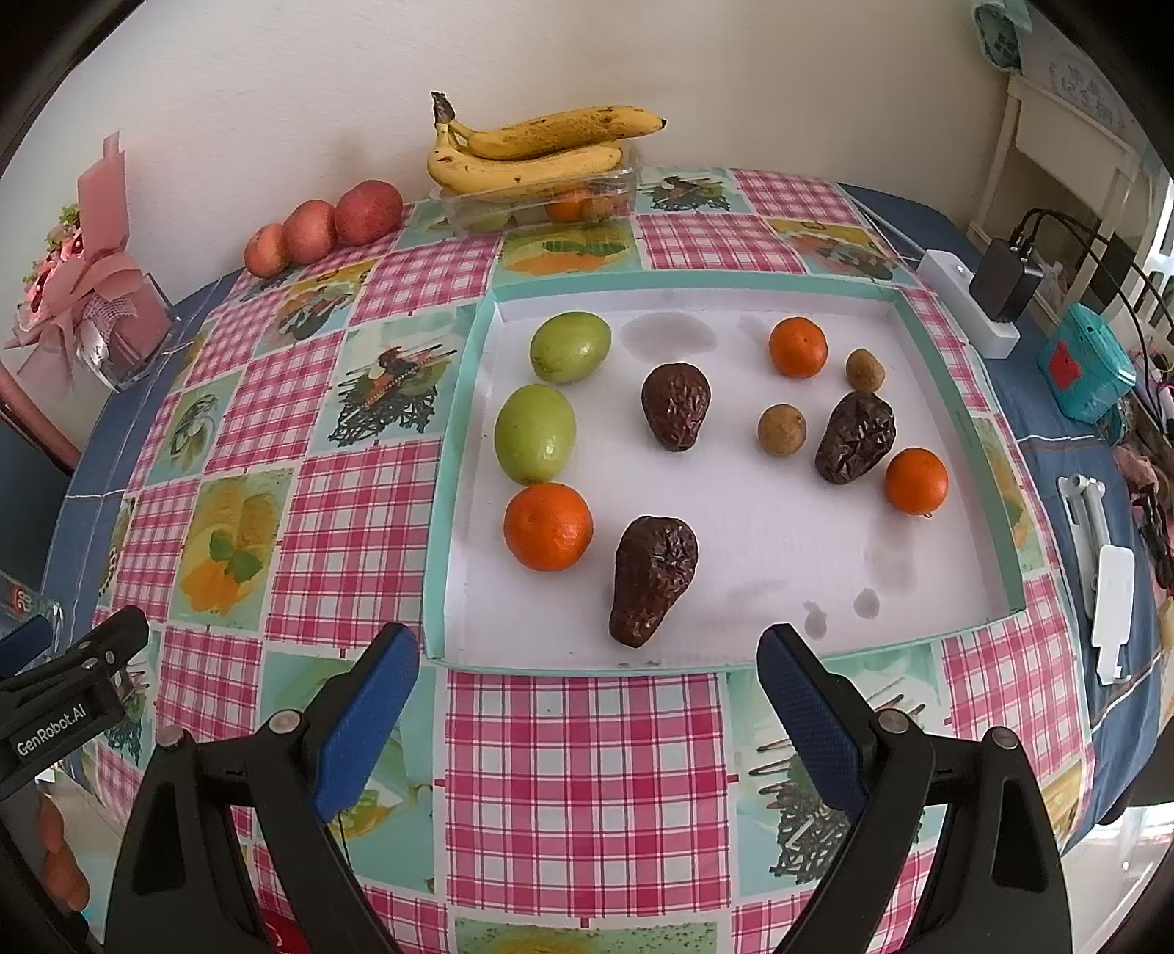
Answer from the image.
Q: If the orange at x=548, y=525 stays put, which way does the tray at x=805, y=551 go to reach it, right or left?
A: left
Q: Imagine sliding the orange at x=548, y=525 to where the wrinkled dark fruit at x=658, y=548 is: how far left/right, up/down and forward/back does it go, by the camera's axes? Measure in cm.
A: right 4.3, down 0.9, back 0.9
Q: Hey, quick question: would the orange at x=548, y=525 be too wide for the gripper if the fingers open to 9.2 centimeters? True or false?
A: False.
